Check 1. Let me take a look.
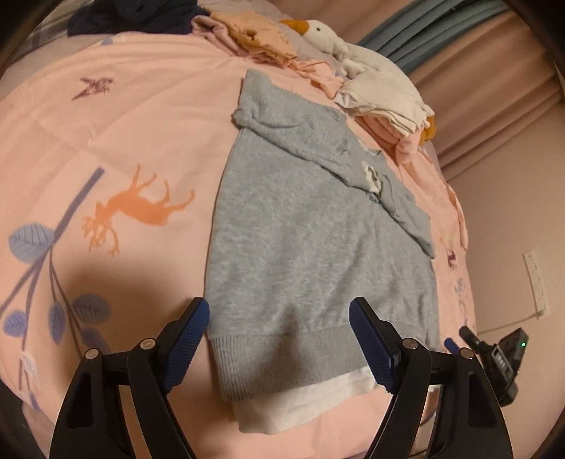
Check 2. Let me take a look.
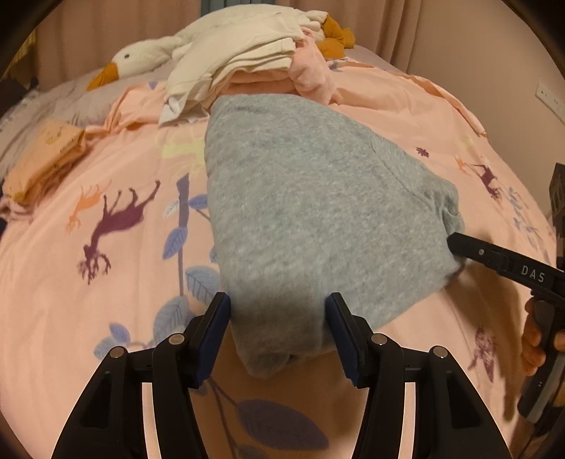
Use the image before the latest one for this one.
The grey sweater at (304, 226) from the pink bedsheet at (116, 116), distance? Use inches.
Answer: 8.3
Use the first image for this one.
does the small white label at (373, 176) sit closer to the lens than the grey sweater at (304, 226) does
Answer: no
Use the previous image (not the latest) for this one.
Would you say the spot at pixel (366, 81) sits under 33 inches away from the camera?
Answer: yes
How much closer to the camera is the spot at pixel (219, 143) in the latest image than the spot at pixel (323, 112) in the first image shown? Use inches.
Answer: 7.9
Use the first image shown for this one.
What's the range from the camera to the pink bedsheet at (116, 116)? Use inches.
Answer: 5.1
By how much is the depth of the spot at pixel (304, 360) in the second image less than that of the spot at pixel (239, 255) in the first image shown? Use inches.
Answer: 1.2
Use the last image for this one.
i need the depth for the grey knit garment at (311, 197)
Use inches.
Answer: 5.6
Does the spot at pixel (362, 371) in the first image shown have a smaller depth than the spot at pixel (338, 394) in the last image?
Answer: no
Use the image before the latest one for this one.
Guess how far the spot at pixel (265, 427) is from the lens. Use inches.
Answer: 3.8
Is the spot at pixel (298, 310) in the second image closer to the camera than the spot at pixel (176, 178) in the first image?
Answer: yes
